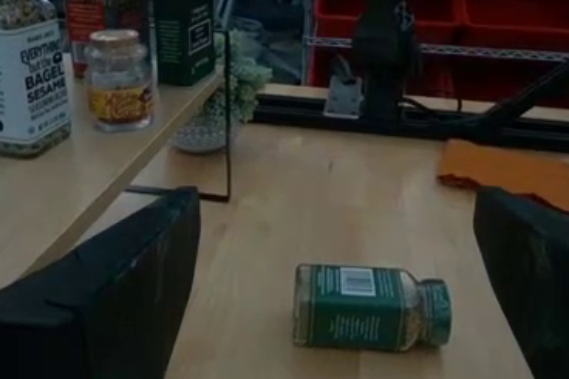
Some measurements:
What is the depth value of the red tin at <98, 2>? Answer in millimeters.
380 mm.
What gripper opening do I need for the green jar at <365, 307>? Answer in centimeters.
5.6 cm.
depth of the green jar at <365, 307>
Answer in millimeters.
334 mm.
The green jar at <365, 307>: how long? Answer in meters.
0.106 m.
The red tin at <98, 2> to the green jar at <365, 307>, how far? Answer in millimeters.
295 mm.
